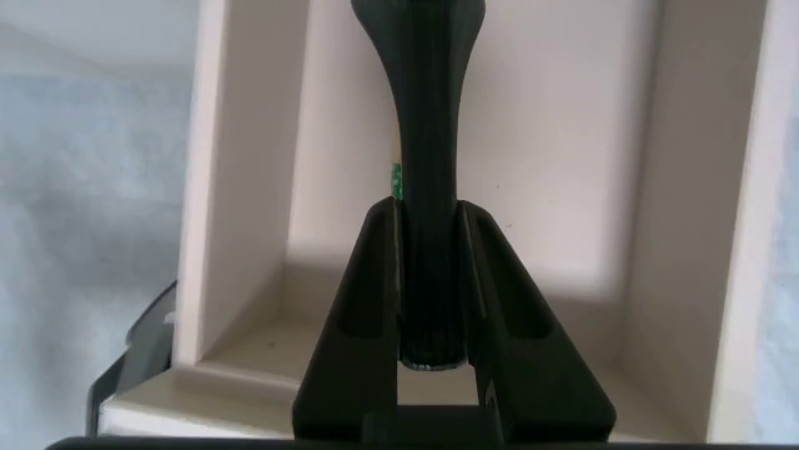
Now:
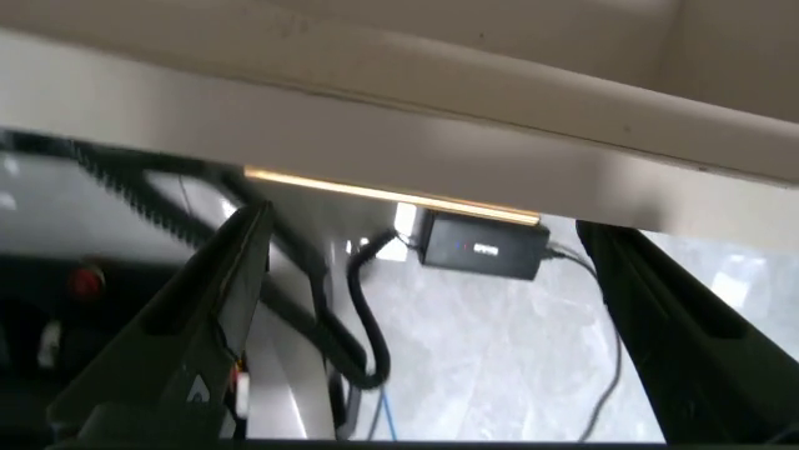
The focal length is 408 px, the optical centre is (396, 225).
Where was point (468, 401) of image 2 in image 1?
out of view
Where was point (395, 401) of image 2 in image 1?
out of view
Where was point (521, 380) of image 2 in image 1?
out of view
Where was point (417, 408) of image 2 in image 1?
out of view
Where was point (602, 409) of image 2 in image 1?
out of view
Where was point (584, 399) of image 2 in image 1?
out of view
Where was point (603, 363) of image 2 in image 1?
out of view
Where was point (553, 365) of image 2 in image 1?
out of view
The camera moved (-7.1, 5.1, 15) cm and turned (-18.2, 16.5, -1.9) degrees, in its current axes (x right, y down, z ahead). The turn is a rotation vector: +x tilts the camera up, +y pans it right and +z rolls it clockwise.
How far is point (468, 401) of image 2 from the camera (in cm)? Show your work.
Same point in image 1: out of view, so can't triangulate
Depth by eye ≈ 86.9 cm
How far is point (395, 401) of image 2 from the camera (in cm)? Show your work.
Same point in image 1: out of view, so can't triangulate
Depth by eye ≈ 85.2 cm
